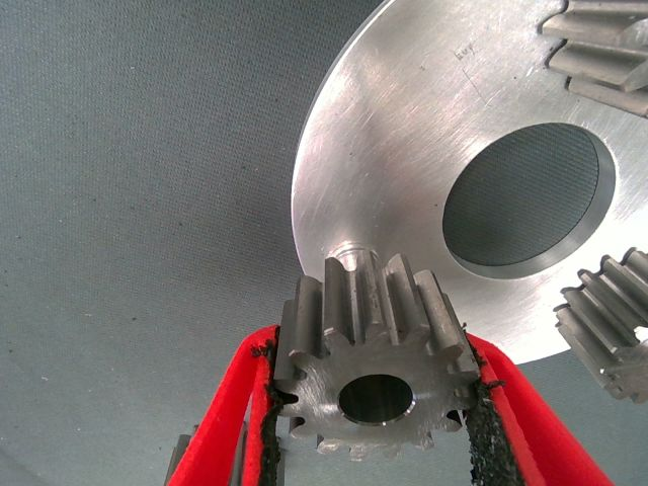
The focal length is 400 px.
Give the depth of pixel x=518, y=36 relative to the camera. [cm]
approximately 9.0 centimeters
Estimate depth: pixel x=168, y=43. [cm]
approximately 9.2 centimeters
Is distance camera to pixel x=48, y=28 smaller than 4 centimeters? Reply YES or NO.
NO
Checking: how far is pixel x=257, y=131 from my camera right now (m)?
approximately 0.105 meters
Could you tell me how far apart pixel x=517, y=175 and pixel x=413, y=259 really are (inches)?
approximately 1.6 inches
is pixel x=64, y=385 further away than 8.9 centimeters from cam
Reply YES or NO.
YES
